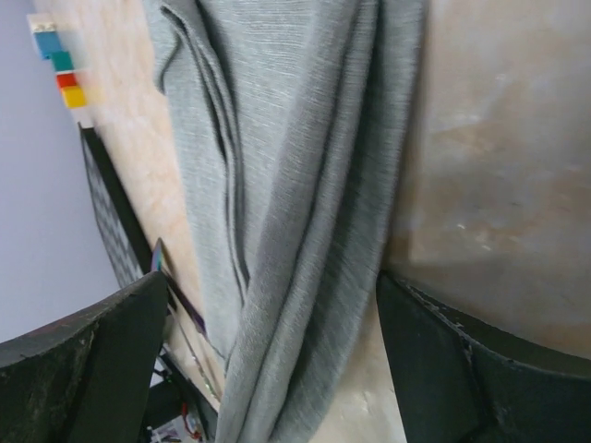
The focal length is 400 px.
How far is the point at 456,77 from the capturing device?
10.4 cm

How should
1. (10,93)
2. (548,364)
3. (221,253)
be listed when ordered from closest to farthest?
(548,364) → (221,253) → (10,93)

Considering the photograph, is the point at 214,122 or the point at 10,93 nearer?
the point at 214,122

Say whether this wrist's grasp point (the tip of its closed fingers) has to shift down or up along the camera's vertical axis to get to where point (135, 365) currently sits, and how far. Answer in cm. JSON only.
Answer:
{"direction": "down", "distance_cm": 1.9}

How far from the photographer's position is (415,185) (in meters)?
0.126

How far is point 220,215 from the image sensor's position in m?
0.239

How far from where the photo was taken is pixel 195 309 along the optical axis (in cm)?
41.6

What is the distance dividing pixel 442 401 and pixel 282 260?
0.236 feet

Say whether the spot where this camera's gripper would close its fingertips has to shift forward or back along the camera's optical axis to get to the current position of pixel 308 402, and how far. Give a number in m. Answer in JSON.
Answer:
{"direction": "forward", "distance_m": 0.033}

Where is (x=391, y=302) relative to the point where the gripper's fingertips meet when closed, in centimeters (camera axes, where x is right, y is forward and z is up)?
(4.0, -1.9, -0.5)

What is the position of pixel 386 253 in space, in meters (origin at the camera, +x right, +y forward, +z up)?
(0.033, 0.147, -0.012)

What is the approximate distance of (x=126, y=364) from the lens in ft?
0.346

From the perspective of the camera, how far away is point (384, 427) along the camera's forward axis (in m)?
0.184

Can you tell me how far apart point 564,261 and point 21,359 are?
0.116 meters

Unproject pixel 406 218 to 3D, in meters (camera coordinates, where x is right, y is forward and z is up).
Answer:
(0.037, 0.133, 0.001)

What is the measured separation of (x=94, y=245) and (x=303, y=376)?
769 mm

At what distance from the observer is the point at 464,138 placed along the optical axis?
10.7cm

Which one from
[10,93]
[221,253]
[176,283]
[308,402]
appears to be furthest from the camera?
[10,93]

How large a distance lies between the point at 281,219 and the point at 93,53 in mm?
411

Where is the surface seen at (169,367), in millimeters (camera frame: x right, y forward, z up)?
(-215, 670, -250)

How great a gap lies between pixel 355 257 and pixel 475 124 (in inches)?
2.46

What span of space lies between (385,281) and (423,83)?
0.065 metres

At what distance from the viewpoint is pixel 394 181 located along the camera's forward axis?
12.9cm

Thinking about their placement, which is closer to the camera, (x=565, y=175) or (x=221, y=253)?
(x=565, y=175)

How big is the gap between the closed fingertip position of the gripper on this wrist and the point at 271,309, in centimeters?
1.3

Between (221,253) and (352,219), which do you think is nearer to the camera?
(352,219)

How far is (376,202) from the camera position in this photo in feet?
0.442
